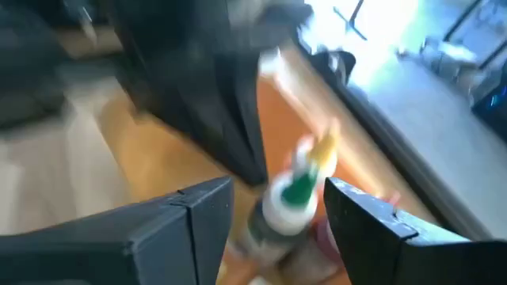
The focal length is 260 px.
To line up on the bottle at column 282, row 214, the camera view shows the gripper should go down.
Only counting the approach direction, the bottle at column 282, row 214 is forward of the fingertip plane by 19 millimeters.
